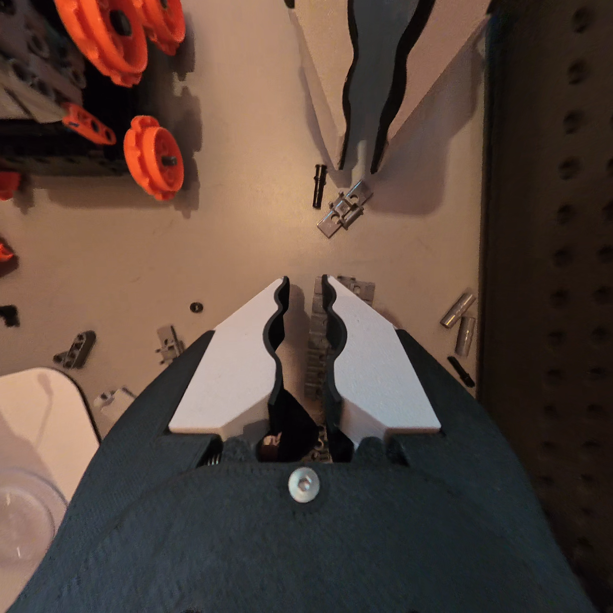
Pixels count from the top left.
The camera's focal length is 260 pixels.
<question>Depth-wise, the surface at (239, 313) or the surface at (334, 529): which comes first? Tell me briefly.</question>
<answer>The nearer one is the surface at (334, 529).</answer>
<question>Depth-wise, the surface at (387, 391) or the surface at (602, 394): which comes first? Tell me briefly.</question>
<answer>The nearer one is the surface at (387, 391).</answer>
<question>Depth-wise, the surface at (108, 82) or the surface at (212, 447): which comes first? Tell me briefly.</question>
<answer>The nearer one is the surface at (212, 447).</answer>
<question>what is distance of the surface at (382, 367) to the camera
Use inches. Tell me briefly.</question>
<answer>The depth is 3.1 in.</answer>
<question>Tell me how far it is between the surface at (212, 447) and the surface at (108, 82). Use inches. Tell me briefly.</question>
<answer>7.1 in or so.</answer>
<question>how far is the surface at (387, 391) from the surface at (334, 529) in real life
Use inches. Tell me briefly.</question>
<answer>Around 1.4 in, point to point.</answer>
